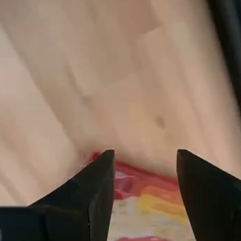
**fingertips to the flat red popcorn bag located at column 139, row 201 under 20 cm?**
yes

